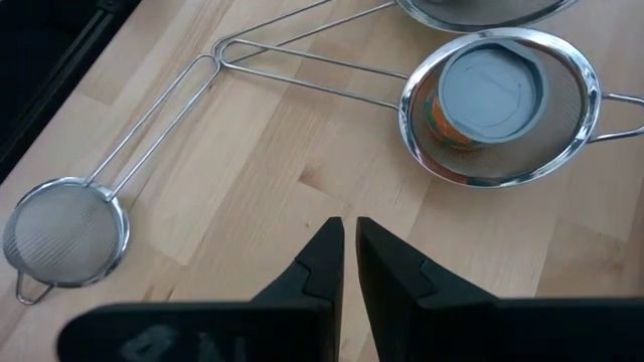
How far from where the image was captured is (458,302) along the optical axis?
0.057 meters

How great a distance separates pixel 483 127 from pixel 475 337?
0.179m

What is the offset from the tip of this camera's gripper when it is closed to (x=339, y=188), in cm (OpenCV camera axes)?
(0.5, -1.3, 14.0)

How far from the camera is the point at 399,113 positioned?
242mm

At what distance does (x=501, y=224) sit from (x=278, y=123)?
0.187 meters

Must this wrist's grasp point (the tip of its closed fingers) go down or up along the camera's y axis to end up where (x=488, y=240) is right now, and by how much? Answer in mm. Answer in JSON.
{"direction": "down", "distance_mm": 24}

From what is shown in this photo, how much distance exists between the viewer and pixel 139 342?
3.4cm

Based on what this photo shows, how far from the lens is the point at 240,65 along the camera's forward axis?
0.289 meters

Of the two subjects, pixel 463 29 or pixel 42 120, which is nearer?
pixel 463 29

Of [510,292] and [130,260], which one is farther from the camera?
[130,260]

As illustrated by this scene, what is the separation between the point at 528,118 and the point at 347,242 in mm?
140

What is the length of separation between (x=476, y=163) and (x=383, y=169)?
6.7cm

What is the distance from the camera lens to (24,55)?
31.0 cm

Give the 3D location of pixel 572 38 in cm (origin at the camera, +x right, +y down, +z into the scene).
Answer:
(21.6, -12.2, 27.6)

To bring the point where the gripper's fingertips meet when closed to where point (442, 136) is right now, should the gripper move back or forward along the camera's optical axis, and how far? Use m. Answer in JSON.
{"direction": "forward", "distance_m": 0.106}

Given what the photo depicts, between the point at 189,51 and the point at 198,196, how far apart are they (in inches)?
5.52

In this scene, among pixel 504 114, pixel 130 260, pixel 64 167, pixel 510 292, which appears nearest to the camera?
pixel 504 114

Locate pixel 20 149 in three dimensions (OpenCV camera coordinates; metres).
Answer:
(-0.262, -0.028, 0.283)

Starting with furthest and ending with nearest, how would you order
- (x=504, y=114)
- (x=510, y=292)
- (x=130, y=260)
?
(x=130, y=260)
(x=510, y=292)
(x=504, y=114)

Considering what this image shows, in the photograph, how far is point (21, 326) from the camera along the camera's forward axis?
234 mm

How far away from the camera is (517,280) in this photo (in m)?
0.222

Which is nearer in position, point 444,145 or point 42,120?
point 444,145

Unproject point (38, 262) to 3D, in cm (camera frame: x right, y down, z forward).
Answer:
(-18.3, 5.4, 21.0)

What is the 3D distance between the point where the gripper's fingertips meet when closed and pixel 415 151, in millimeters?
137

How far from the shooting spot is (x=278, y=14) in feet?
0.995

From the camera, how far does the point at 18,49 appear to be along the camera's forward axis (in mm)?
313

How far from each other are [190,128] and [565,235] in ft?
0.979
